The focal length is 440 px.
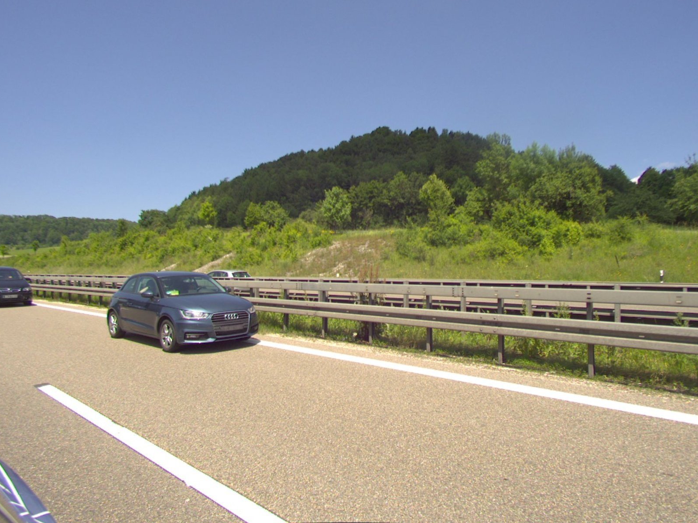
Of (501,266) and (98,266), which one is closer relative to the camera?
(501,266)

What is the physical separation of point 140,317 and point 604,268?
26399mm

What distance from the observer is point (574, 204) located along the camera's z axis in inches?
1798

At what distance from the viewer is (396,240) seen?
41.5 meters

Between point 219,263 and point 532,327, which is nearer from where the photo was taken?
point 532,327

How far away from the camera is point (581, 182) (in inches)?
1807

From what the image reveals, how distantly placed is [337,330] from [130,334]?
451cm

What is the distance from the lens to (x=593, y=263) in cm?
2749

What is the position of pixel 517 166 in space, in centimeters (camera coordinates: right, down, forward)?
(1964, -1077, 5076)

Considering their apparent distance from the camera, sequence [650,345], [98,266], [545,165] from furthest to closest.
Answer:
1. [98,266]
2. [545,165]
3. [650,345]

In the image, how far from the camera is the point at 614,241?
2868cm

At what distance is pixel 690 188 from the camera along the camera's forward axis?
149ft

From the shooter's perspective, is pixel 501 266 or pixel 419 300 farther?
pixel 501 266

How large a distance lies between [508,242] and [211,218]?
185ft

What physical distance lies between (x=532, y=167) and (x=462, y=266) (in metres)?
22.8

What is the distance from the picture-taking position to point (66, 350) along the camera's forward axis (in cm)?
814

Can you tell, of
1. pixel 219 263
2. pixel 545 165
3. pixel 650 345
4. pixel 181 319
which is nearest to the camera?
pixel 650 345

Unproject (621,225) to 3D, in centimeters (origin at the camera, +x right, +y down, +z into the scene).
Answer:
(1822, -233, 2908)

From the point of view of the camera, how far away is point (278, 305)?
10.2 meters

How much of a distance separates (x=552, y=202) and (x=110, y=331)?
48.5 metres

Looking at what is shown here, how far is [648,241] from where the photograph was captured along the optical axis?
91.8 feet

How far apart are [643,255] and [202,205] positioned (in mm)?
66031

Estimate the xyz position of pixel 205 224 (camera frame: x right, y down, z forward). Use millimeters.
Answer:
(-24872, -6306, 75767)
